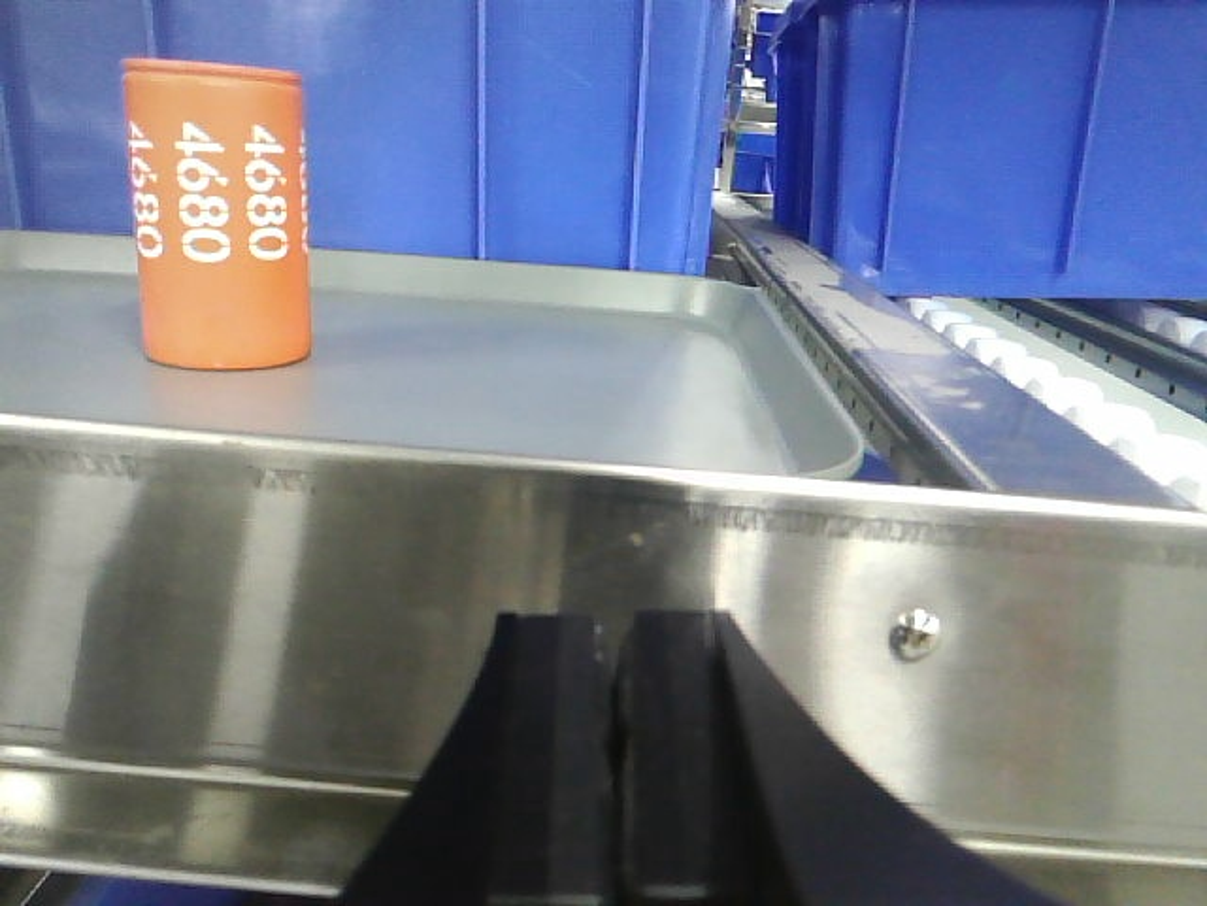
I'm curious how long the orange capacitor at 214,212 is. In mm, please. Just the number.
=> 82
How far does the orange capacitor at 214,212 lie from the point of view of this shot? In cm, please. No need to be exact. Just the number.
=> 25
